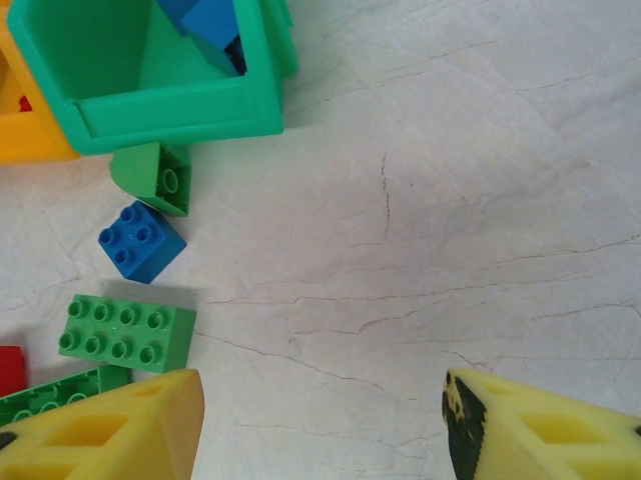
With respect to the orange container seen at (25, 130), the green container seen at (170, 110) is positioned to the right in the frame.
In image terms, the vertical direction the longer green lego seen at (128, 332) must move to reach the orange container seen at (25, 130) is up.
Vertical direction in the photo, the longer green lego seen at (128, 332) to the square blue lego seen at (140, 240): up.
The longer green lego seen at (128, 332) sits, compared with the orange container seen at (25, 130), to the right in the photo.
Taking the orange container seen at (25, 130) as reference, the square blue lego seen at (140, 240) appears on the right side in the photo.
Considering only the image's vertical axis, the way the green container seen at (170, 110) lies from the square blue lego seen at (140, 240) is up.
